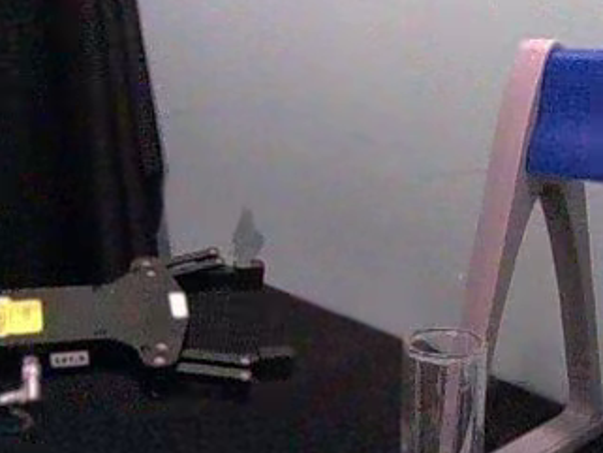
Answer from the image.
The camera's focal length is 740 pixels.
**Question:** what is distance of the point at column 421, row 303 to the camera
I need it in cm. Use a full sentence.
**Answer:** From where the picture was taken, the point at column 421, row 303 is about 66.8 centimeters away.

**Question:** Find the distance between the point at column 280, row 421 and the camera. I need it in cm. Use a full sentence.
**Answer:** Judging by eye, the point at column 280, row 421 is 54.5 centimeters from the camera.

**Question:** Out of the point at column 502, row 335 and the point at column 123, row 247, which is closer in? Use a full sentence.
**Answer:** Measured from the camera, the closer of the point at column 502, row 335 and the point at column 123, row 247 is the point at column 502, row 335.

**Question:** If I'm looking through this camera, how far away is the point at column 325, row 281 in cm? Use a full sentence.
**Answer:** Relative to the camera, the point at column 325, row 281 sits at a depth of 78.2 centimeters.

